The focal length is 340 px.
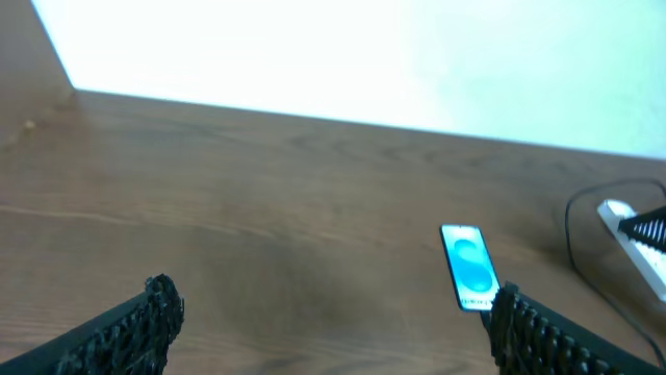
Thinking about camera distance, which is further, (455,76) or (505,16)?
(455,76)

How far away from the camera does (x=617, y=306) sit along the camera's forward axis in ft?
1.80

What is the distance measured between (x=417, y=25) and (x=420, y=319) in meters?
0.53

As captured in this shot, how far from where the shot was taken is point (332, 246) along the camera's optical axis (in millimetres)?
565

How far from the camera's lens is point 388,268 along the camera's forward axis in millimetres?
548

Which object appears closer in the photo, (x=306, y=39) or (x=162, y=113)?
(x=306, y=39)

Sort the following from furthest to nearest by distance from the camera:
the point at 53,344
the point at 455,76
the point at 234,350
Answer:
the point at 455,76, the point at 234,350, the point at 53,344

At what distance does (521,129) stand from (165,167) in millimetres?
807

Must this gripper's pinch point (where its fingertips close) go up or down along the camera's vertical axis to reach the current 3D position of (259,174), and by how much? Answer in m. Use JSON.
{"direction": "up", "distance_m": 0.060}

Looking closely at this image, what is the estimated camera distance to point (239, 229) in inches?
22.21

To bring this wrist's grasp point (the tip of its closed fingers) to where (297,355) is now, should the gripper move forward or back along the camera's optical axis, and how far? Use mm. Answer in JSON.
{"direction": "forward", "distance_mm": 345}

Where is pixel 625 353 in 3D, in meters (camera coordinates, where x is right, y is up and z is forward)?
(0.054, -0.031, 0.062)

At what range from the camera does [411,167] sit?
2.383 ft

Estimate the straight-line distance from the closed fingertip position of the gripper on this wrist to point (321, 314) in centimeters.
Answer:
41.4

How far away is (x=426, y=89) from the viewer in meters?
0.75

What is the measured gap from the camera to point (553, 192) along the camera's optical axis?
727mm

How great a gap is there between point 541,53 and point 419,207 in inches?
16.19

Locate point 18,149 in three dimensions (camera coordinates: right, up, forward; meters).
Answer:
(-0.594, 0.073, 0.625)

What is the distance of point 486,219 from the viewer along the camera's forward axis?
649 mm

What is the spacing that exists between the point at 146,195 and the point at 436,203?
1.757 feet

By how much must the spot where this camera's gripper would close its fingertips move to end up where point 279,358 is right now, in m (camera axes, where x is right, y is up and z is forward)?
(-0.072, -0.187, 0.340)

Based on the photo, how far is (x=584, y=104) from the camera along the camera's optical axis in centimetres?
76.8

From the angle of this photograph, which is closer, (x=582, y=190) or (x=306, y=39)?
(x=306, y=39)

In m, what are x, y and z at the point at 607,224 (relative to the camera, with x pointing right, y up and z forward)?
(0.550, -0.073, 0.676)

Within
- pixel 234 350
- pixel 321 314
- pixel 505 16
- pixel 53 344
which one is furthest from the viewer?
pixel 505 16

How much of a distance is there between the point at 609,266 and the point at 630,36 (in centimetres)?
45.2

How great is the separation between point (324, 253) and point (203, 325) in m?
0.20
